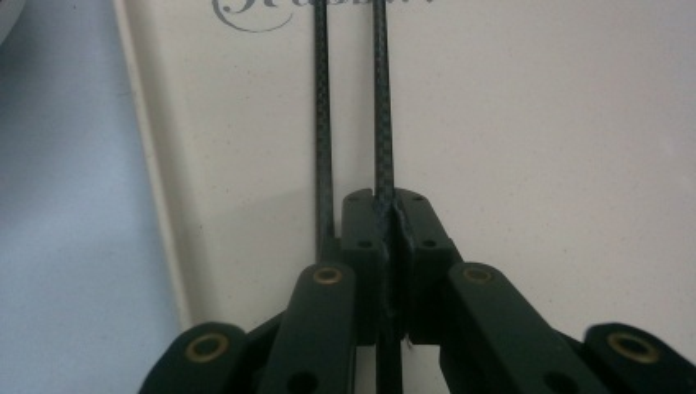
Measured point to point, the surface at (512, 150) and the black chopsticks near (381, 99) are 59 mm apart.
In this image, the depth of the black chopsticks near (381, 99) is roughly 126 mm.
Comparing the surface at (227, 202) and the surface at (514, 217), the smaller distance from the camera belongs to the surface at (227, 202).
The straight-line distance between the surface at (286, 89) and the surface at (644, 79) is 184 mm.
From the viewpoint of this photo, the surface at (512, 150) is 142 mm away.
